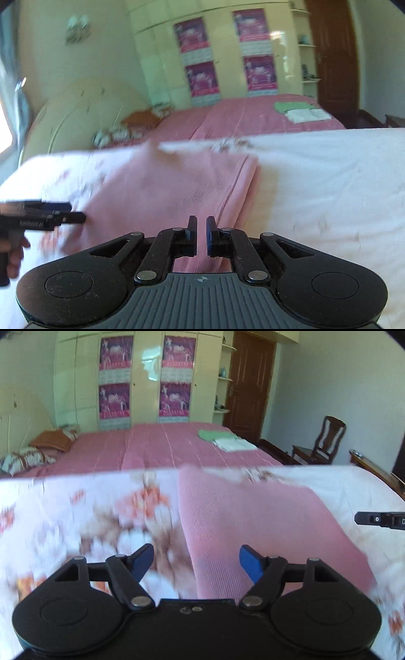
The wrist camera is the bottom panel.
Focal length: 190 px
The photo places the pink cover at [164, 450] at a depth of 3.7 ft.
The z-distance from the camera to the point at [354, 521] is 1.0 ft.
The camera depth at the point at [106, 361] is 4.8 ft.
The depth of the wooden chair at [324, 442] is 6.4 ft.
Between the pink cover at [164, 450] and the floral bedspread at [76, 520], the distance is 3.1 ft.
